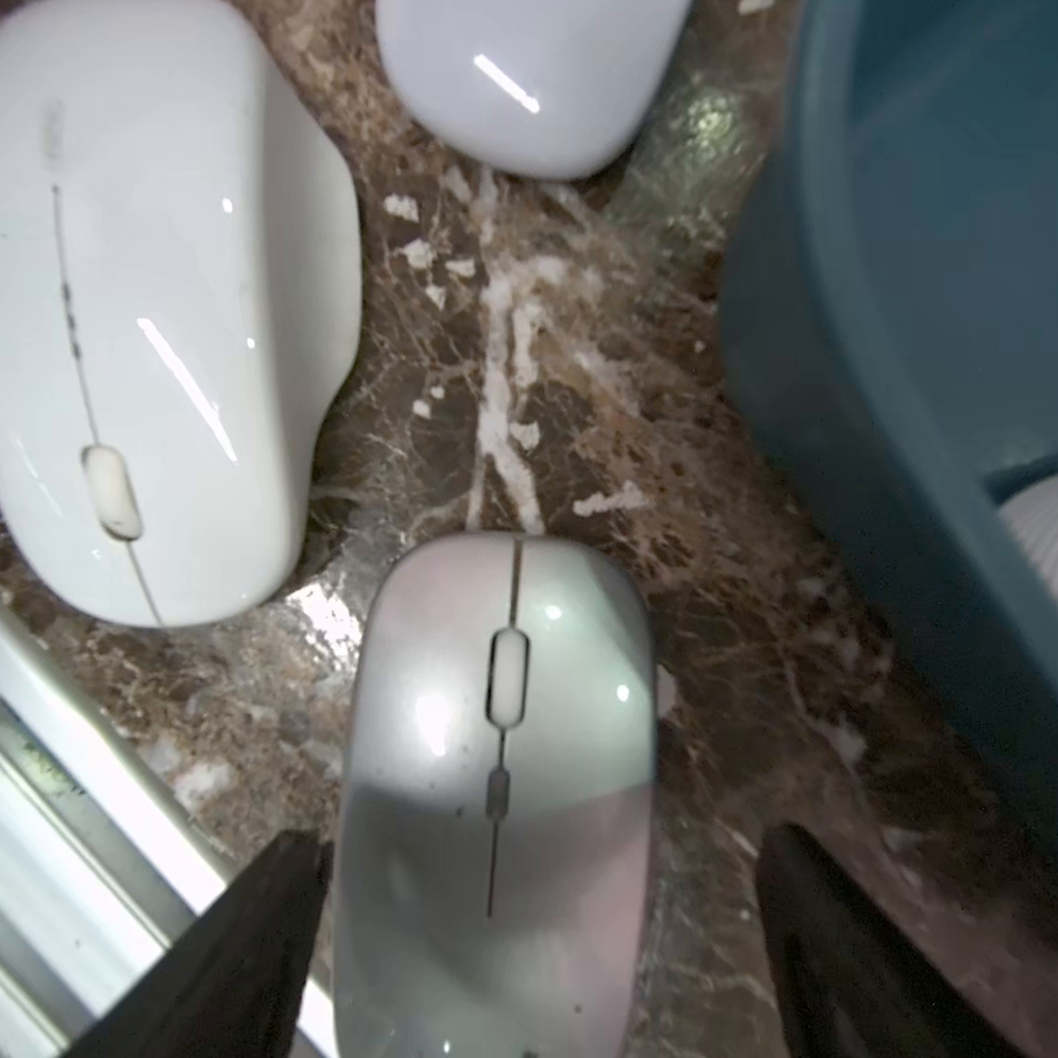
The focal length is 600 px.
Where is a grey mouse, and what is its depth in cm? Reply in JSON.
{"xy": [495, 828], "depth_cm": 10.4}
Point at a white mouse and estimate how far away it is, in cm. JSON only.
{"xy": [148, 219], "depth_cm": 9.4}
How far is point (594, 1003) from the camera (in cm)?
10.4
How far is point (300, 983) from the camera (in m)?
0.087
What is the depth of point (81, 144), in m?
0.094
